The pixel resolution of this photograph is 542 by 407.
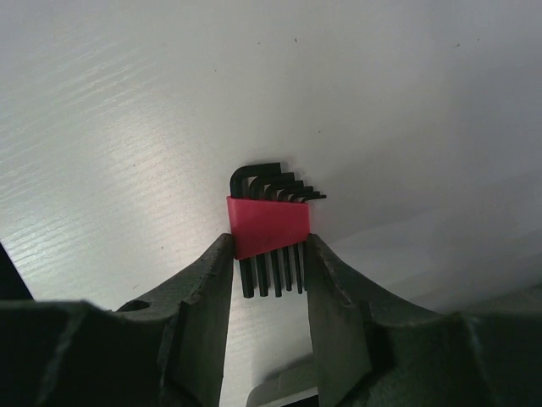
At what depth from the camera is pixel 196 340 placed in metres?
0.08

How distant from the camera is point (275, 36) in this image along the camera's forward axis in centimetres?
13.0

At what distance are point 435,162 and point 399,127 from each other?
22 millimetres

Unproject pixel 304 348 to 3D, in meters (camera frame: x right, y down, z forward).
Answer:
(0.015, 0.070, 0.161)

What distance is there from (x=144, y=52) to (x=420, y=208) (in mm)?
133

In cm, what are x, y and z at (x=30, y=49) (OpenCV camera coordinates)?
(-10.1, -6.3, 13.5)

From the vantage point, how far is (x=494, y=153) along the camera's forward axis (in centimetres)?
13.7

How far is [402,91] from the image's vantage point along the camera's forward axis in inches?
5.24

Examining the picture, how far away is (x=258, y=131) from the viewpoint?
139 mm

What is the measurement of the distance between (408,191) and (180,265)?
0.11 m

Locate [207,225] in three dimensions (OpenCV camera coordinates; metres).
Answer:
(-0.030, 0.010, 0.149)

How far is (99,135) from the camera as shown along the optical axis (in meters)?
0.14

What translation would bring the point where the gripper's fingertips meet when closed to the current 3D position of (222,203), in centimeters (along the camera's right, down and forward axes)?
(-2.1, -1.7, -0.3)

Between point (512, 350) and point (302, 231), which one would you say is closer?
point (512, 350)

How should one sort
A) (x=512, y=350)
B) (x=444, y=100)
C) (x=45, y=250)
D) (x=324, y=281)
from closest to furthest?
(x=512, y=350) < (x=324, y=281) < (x=444, y=100) < (x=45, y=250)

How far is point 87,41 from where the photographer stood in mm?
134

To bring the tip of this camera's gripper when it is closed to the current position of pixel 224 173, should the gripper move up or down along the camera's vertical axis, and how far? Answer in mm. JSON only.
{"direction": "up", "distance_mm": 30}

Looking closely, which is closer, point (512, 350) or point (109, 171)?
point (512, 350)

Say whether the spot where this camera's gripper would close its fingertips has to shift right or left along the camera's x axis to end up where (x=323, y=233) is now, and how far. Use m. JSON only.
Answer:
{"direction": "right", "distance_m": 0.024}

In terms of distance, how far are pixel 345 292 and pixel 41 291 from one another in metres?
0.15

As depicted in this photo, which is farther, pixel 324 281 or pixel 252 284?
pixel 252 284

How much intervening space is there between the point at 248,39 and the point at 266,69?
1.3 centimetres

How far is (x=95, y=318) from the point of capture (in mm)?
39

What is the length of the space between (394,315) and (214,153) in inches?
3.98

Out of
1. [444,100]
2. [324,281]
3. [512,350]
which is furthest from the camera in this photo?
[444,100]

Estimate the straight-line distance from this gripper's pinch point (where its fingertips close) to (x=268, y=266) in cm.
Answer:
1.2

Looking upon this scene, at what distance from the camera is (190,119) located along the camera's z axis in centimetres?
13.9
